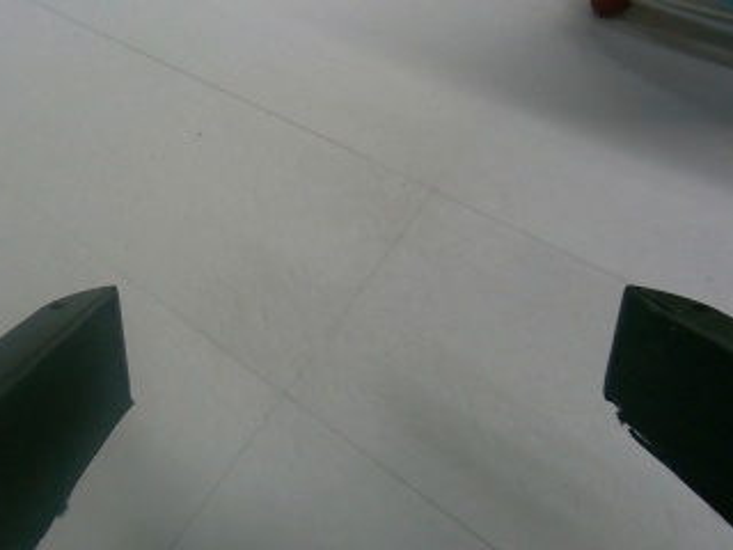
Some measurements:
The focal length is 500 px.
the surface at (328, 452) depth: 5.9 inches
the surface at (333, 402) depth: 6.2 inches
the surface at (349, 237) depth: 7.2 inches
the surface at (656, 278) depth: 6.6 inches
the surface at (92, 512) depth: 5.8 inches
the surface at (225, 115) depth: 8.4 inches
